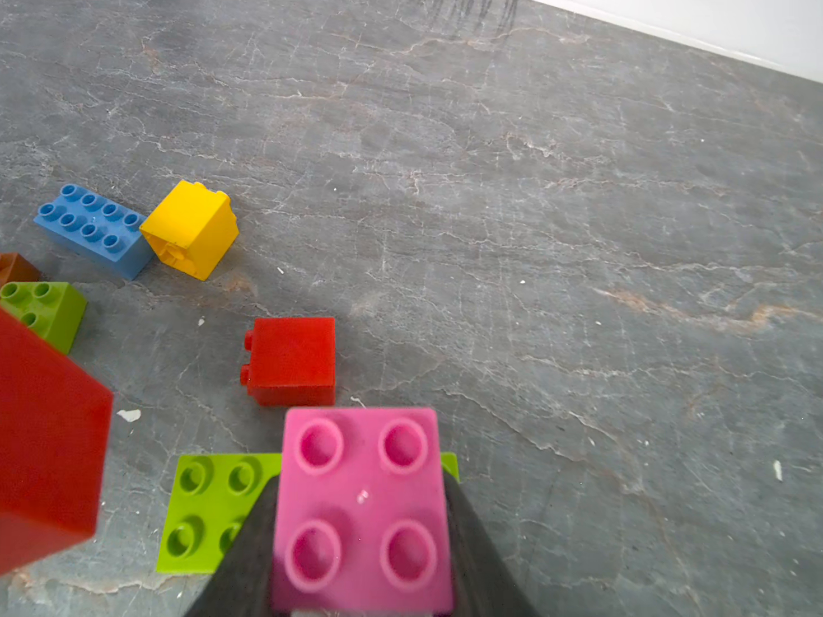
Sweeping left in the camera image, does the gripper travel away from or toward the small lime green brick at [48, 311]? Toward
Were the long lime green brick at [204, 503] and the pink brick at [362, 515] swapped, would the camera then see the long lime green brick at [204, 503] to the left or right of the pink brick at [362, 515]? Right
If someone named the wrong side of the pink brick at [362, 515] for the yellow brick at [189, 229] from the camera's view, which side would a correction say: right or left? Left
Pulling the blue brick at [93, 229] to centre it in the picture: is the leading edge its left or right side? Right
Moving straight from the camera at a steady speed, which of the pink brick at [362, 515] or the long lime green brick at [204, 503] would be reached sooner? The pink brick
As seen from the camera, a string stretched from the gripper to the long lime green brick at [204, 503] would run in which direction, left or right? Left
